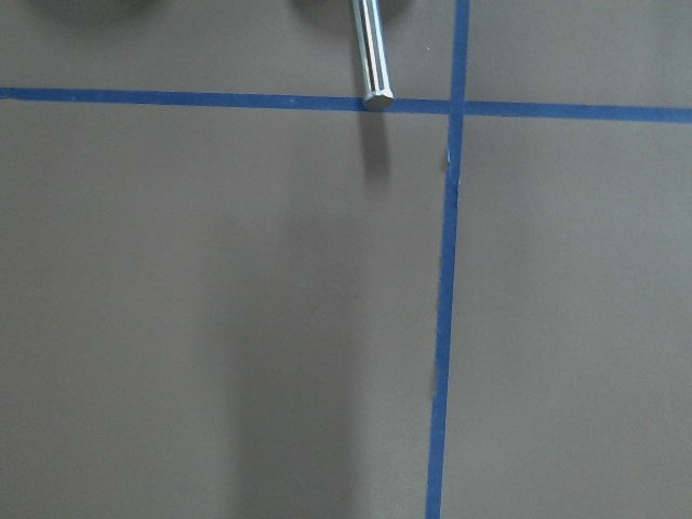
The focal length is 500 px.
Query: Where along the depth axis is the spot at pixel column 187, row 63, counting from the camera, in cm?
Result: approx. 37 centimeters
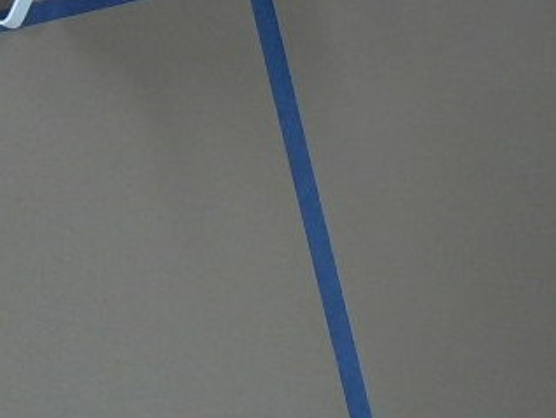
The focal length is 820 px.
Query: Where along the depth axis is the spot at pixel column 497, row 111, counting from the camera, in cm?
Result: approx. 36 centimeters
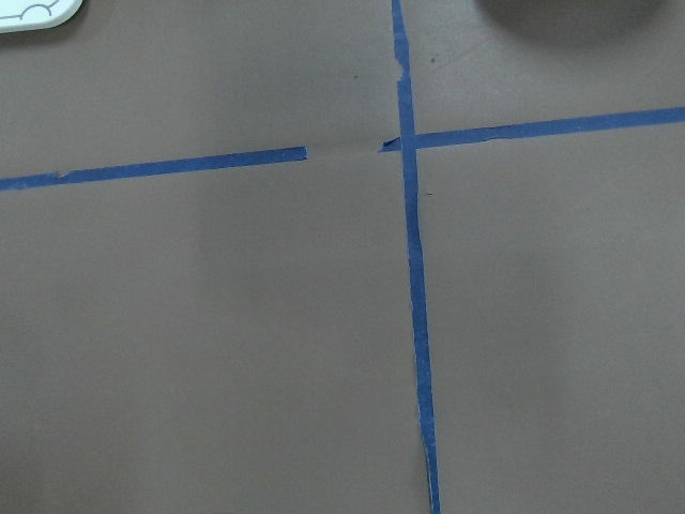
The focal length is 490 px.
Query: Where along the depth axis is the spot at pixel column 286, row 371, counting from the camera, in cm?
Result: approx. 34 centimeters
